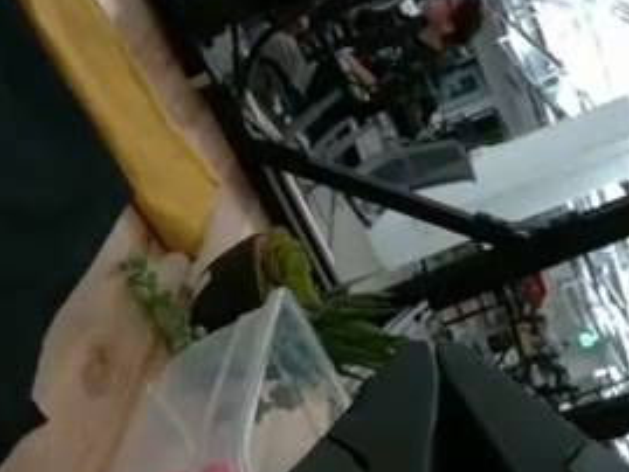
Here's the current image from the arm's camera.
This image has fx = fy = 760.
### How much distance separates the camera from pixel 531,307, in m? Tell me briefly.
Maybe 4.150 metres.

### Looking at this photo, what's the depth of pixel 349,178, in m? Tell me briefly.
0.811 metres, roughly.

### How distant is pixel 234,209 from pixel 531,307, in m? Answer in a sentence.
That's roughly 3.690 metres.

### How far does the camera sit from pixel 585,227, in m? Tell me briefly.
About 0.782 metres.

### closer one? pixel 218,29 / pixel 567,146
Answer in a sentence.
Pretty sure it's pixel 218,29.

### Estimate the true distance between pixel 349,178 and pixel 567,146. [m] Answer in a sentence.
The distance is about 3.258 metres.

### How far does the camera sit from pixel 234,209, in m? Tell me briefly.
0.720 metres or so.

